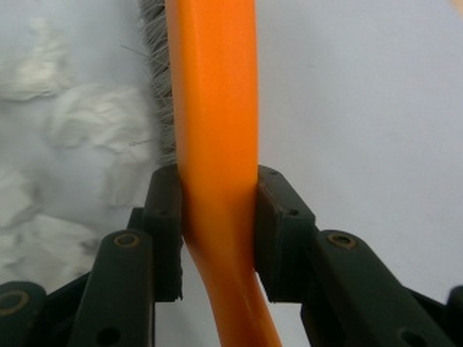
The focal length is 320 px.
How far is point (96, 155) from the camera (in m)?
0.159
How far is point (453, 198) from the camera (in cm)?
17.4
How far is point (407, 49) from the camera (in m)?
0.182
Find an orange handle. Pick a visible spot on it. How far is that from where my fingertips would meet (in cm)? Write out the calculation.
Where the fingertips would meet: at (211, 191), depth ≈ 11.2 cm
Orange handle: at (210, 25), depth ≈ 8.0 cm
Ahead = object depth - fingertip depth = 8.0 - 11.2 = -3.2 cm
Right of the fingertips ≈ -0.3 cm
Down from the fingertips ≈ -4.4 cm
Straight-line distance = √(ahead² + right² + down²) = √((-3.2)² + (-0.3)² + (-4.4)²) = 5.4 cm
